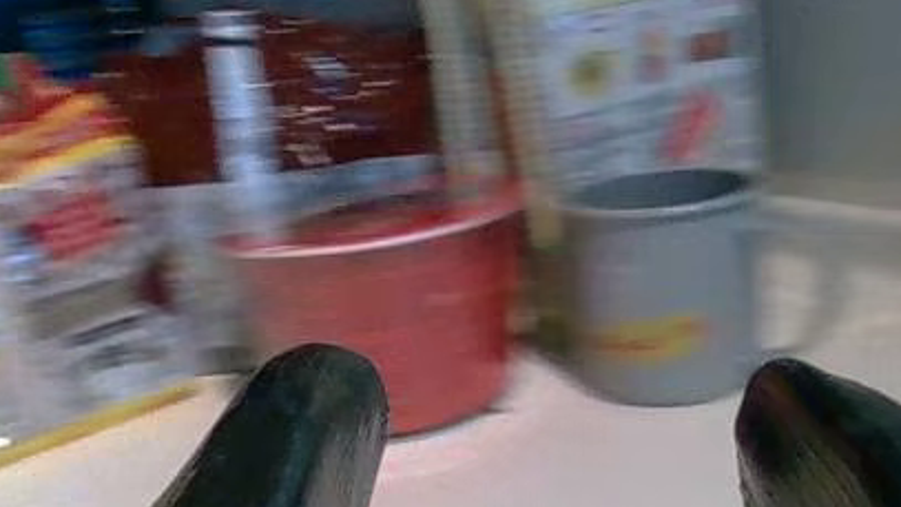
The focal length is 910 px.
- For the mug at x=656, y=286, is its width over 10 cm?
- no
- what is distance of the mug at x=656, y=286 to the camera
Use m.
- I'd estimate 0.339 m.
